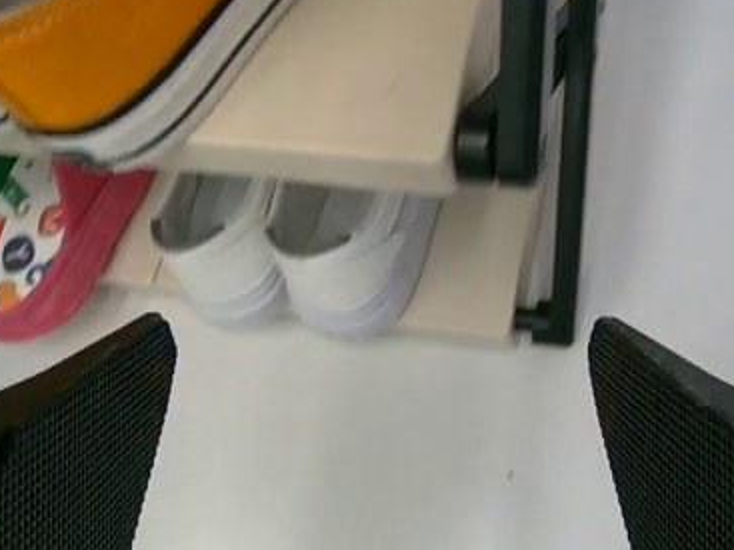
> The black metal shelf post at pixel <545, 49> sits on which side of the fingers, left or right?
right
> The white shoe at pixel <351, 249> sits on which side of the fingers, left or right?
left
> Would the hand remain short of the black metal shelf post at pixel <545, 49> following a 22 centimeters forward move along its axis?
no
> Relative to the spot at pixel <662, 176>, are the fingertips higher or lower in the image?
lower
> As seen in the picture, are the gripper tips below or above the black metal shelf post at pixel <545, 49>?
below
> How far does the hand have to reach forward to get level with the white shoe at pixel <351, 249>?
154 millimeters
